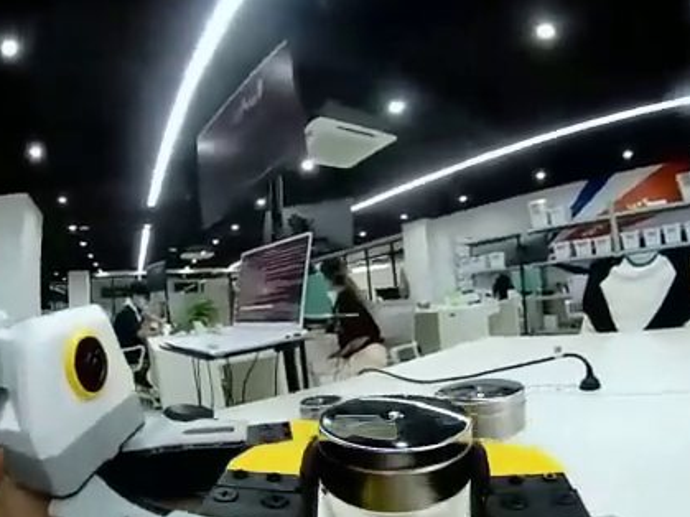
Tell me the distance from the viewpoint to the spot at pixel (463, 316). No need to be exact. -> Around 346 cm.
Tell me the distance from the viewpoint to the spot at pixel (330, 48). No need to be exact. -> Around 235 cm.
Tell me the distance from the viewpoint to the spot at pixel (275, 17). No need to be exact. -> Around 197 cm.
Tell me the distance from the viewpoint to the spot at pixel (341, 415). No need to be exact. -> Around 11 cm.
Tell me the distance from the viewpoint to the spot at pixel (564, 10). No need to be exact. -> Around 173 cm.
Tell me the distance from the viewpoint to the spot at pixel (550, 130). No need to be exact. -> Around 326 cm.
